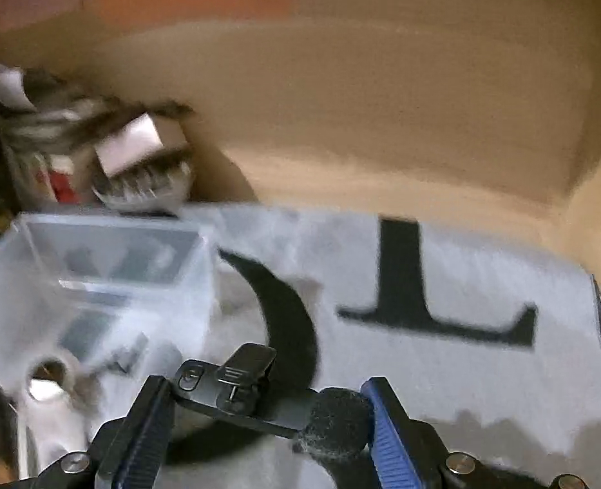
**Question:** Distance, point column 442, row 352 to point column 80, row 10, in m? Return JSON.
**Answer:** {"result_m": 0.499}

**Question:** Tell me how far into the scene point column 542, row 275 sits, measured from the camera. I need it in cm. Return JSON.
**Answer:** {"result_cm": 31.7}

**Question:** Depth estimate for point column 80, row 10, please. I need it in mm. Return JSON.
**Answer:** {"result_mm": 346}

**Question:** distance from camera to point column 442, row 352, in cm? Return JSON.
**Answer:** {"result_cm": 26.6}

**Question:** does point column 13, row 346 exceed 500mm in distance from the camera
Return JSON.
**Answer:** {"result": false}

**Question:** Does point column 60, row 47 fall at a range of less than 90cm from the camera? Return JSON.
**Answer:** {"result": true}

